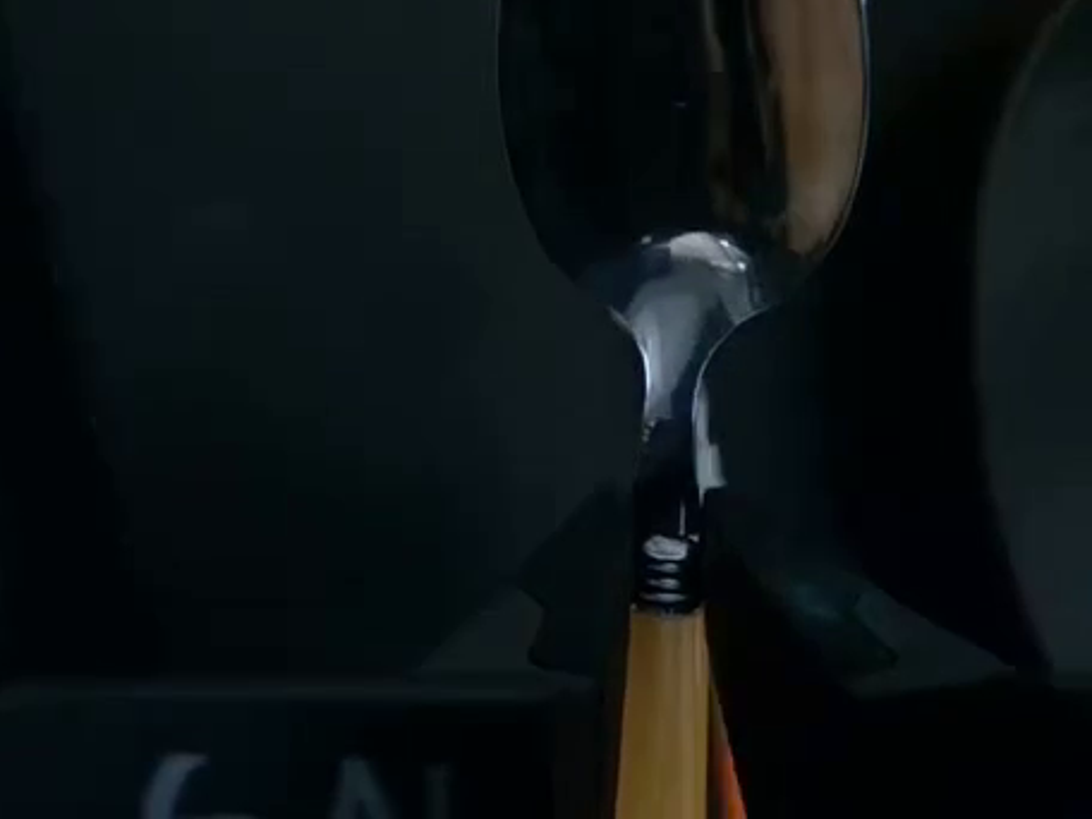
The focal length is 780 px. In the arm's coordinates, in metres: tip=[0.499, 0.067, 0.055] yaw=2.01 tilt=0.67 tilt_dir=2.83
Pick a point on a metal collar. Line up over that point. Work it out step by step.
Metal collar: at (664, 573)
Where the gripper would land: (526, 520)
Error right in the image: about -0.007 m (as if seen from straight overhead; perspective puts the point's pixel right of the landing spot)
Error up in the image: about -0.005 m
Image right, in the arm's axes = (cos(yaw), sin(yaw)) = (cos(2.01), sin(2.01)) = (-0.425, 0.905)
Image up, in the arm's axes = (-sin(yaw), cos(yaw)) = (-0.905, -0.425)
Move = error right * image right + error up * image up = -0.007 * (-0.425, 0.905) + (-0.005) * (-0.905, -0.425) = (0.007, -0.004) m
Goal = tip + move = (0.499, 0.067) + (0.007, -0.004) = (0.506, 0.063) m
Distance to move = sqrt(0.007^2 + (-0.004)^2) = 0.008 m
Lined up already (within 0.02 m)? 0.008 < 0.02, so yes
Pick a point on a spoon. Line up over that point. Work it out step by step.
Spoon: at (686, 101)
Where the gripper would land: (526, 520)
Error right in the image: about -0.007 m (as if seen from straight overhead; perspective puts the point's pixel right of the landing spot)
Error up in the image: about 0.055 m
Image right, in the arm's axes = (cos(yaw), sin(yaw)) = (cos(2.01), sin(2.01)) = (-0.425, 0.905)
Image up, in the arm's axes = (-sin(yaw), cos(yaw)) = (-0.905, -0.425)
Move = error right * image right + error up * image up = -0.007 * (-0.425, 0.905) + 0.055 * (-0.905, -0.425) = (-0.047, -0.030) m
Goal = tip + move = (0.499, 0.067) + (-0.047, -0.030) = (0.452, 0.037) m
Distance to move = sqrt((-0.047)^2 + (-0.030)^2) = 0.056 m
Lined up already (within 0.02 m)? 0.056 >= 0.02, so no
